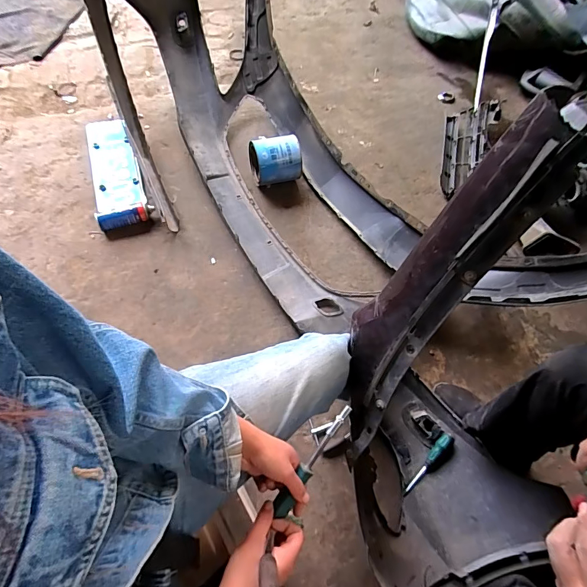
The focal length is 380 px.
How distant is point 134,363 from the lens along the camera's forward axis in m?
0.393

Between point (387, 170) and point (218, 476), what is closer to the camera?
point (218, 476)

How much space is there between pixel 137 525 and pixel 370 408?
0.459 meters

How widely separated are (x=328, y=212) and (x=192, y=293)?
0.555 m

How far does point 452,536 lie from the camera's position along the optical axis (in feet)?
2.970

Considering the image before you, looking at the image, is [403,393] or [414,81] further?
[414,81]

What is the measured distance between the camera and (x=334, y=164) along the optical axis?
1371 millimetres

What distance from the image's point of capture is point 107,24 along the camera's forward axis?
125.5cm

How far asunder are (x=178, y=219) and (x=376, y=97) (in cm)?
102.4

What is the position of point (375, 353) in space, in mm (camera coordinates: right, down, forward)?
(146, 106, 685)

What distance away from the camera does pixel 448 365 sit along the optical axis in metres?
1.135

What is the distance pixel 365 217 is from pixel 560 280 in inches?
22.86

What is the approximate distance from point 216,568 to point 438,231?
0.571 metres

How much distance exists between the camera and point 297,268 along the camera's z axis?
1222 mm

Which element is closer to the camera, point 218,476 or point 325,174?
point 218,476

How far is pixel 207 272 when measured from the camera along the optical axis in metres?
1.198

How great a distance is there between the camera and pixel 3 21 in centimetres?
165.6

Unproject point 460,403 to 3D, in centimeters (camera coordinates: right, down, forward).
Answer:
(44.8, 29.6, 104.5)

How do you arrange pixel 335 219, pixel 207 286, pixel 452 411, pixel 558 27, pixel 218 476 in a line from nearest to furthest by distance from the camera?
pixel 218 476
pixel 452 411
pixel 207 286
pixel 335 219
pixel 558 27

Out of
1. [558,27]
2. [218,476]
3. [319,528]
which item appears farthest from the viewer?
[558,27]

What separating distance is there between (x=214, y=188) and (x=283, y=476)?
1052mm

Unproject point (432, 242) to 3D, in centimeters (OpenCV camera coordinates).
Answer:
(21.5, -7.9, 59.0)

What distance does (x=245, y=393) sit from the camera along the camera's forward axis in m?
0.544
